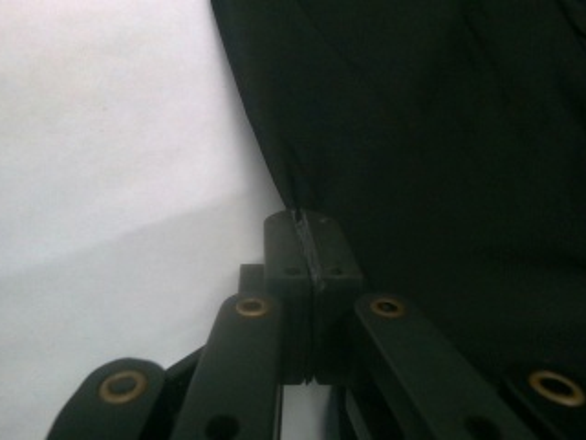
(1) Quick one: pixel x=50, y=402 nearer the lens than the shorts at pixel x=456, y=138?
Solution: yes
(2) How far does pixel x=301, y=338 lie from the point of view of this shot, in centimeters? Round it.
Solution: Approximately 8 centimeters.
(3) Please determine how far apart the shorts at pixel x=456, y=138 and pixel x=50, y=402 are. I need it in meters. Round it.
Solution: That's roughly 0.16 meters.
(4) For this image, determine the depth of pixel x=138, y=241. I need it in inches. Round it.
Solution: Roughly 4 inches from the viewpoint.
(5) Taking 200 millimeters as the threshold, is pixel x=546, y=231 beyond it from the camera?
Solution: no
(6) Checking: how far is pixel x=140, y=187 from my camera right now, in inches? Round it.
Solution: It's 5 inches away.
